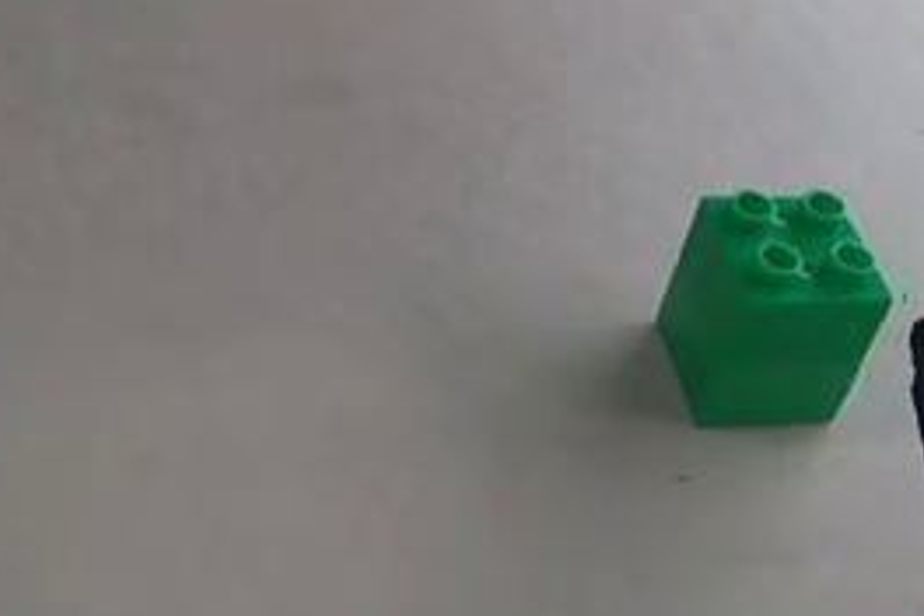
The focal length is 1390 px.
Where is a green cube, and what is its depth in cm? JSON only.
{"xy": [775, 306], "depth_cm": 24.5}
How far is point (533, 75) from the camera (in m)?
0.345
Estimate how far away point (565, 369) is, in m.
0.272
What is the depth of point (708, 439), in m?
0.262
